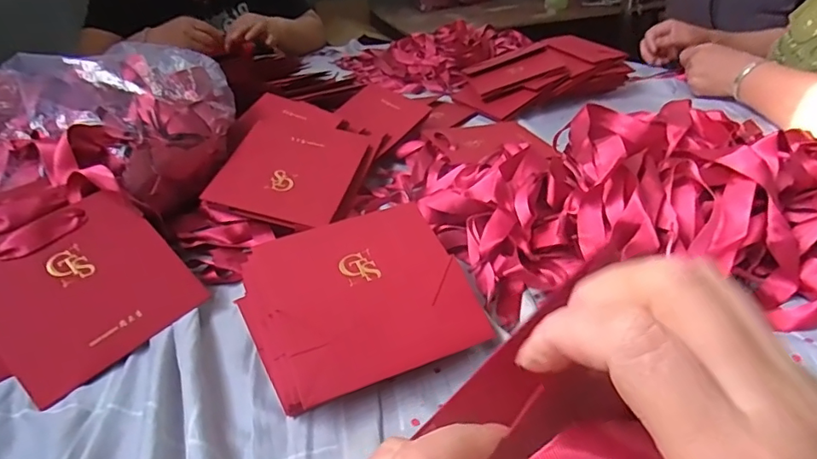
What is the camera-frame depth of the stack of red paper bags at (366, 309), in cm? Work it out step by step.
Opposite edges: (254, 342), (458, 262)
Actual size parallel to the image plane ~ 16.3 cm
Size in pixels = sqrt((458 - 254)**2 + (342 - 262)**2) = 219 px
Focal length ~ 520 px
Depth = focal length * actual size / size in pixels = 520 * 16.3 / 219 = 38.7 cm
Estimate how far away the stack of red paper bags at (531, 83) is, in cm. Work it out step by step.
Opposite edges: (454, 99), (623, 52)
Actual size parallel to the image plane ~ 28.7 cm
Size in pixels = sqrt((623 - 454)**2 + (99 - 52)**2) = 175 px
Depth = focal length * actual size / size in pixels = 520 * 28.7 / 175 = 85.3 cm
